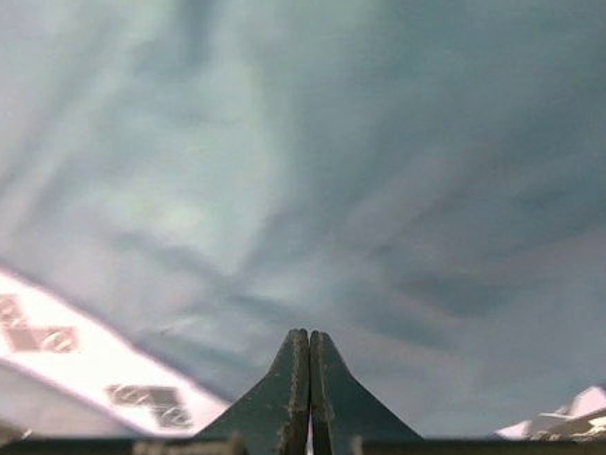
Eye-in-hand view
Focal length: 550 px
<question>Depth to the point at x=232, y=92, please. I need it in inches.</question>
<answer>5.6</answer>
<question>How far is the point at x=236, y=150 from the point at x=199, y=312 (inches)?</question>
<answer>2.6</answer>
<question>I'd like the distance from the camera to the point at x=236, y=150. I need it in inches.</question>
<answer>6.0</answer>
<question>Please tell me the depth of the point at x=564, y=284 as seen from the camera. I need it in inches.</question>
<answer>6.6</answer>
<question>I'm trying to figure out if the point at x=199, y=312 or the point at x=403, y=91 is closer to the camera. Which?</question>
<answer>point at x=403, y=91</answer>
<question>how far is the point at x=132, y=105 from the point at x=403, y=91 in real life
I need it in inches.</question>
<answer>2.8</answer>
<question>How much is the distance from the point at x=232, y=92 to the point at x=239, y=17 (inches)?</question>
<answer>0.7</answer>
